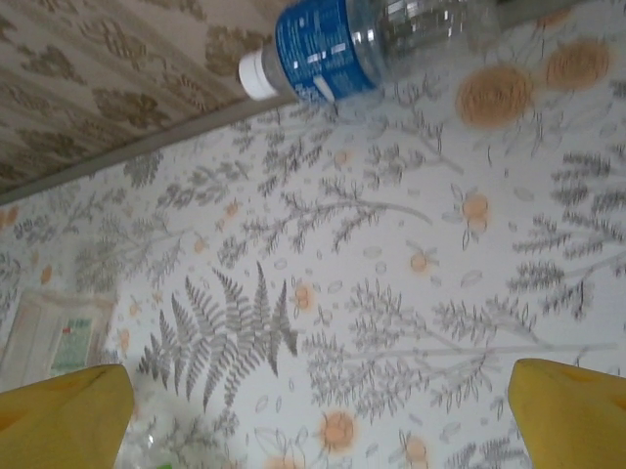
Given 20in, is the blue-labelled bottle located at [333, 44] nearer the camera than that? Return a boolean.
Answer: True
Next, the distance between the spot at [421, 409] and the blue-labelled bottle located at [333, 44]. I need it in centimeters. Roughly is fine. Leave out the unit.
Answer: 20
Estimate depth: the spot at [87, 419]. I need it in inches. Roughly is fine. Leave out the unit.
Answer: 3
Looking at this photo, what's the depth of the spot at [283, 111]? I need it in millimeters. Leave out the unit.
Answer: 293
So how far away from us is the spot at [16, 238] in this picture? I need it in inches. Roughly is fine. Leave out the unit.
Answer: 19
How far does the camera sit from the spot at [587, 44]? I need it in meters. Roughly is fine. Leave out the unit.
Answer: 0.20
